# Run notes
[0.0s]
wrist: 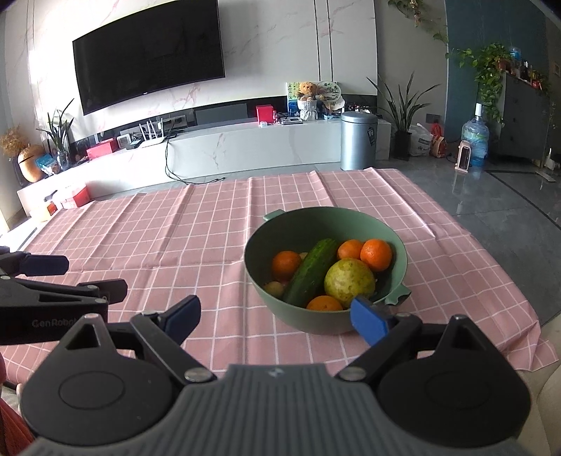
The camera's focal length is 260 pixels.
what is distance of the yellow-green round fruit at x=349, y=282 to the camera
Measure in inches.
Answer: 11.6
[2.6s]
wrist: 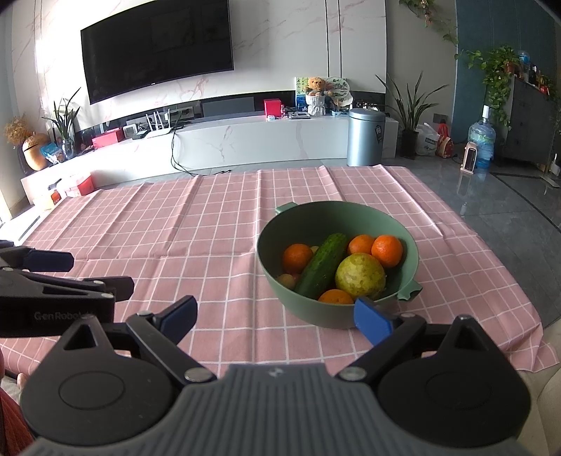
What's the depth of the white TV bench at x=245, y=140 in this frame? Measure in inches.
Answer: 69.2
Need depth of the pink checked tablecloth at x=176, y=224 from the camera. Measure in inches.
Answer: 19.9
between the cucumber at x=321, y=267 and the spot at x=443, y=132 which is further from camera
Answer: spot at x=443, y=132
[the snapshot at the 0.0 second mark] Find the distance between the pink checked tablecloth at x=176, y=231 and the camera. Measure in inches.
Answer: 20.4
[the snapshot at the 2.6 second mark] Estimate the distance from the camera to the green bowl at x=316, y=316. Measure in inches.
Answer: 10.3
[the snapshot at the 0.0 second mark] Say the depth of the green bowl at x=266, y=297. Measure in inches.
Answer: 10.3
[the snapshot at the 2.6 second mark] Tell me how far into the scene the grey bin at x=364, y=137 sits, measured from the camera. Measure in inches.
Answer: 60.9
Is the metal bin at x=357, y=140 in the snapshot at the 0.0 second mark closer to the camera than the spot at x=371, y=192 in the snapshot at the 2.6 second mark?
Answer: nope
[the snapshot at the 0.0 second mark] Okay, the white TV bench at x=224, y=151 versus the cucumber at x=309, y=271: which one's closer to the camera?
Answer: cucumber
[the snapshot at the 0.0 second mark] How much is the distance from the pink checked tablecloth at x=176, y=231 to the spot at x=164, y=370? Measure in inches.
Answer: 19.5
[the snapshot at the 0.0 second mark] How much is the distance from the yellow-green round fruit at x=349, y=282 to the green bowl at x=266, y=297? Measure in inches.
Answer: 3.9
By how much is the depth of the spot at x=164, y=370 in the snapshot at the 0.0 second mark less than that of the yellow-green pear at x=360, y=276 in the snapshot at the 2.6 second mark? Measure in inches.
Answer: 9.2
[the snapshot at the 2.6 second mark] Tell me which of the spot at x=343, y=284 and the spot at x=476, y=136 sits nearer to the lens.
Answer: spot at x=343, y=284
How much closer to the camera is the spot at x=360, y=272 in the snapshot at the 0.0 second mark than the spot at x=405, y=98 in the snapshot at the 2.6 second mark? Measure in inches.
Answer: 59.6
